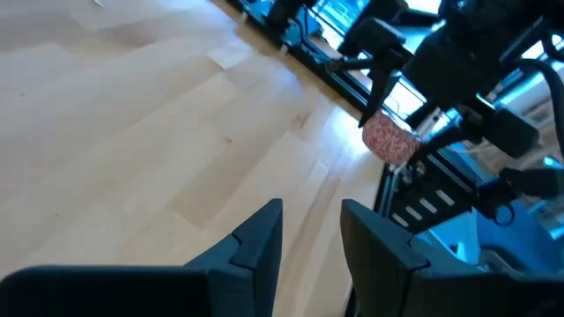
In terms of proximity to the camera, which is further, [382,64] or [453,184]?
[453,184]

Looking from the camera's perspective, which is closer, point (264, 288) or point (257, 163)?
point (264, 288)

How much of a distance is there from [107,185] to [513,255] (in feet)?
5.056

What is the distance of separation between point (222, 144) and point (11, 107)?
0.698ft

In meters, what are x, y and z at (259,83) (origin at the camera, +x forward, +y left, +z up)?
(0.501, 0.044, 0.137)

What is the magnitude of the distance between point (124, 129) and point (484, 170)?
360.2cm

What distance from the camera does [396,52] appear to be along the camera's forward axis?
0.940ft

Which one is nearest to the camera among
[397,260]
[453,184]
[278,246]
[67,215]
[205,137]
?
[397,260]

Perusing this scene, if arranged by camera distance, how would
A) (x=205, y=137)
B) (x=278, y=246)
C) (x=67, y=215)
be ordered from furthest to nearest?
1. (x=205, y=137)
2. (x=67, y=215)
3. (x=278, y=246)

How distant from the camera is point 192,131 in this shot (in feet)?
1.206

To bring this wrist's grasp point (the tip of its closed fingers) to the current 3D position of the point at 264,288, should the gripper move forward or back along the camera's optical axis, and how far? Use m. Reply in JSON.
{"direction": "back", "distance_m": 0.040}

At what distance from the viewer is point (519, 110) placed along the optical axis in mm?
2824

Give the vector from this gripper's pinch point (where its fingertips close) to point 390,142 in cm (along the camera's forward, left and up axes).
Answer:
(18.9, -10.1, 3.9)

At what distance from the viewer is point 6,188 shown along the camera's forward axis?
0.236 m

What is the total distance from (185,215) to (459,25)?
0.313m

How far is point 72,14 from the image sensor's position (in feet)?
1.240

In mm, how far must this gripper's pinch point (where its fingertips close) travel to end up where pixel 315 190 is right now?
314

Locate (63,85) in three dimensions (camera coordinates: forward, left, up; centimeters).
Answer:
(31.3, 24.6, 8.4)

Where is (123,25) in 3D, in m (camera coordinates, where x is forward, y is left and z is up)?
(0.414, 0.236, 0.198)

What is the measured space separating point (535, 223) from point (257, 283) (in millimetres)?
2015

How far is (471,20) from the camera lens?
23.6 centimetres

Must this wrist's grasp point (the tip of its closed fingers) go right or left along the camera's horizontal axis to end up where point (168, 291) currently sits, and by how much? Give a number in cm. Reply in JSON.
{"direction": "left", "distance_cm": 2.4}

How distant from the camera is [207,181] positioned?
13.24 inches

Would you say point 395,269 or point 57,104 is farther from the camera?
point 57,104

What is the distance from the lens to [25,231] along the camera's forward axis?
226 mm

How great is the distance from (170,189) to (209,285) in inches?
11.71

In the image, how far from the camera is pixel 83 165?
27.7 cm
